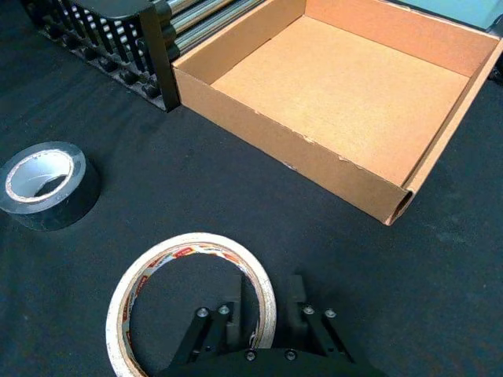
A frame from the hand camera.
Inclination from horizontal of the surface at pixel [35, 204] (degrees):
5
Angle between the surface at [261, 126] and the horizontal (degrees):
90
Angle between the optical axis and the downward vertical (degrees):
34
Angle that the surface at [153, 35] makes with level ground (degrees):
86
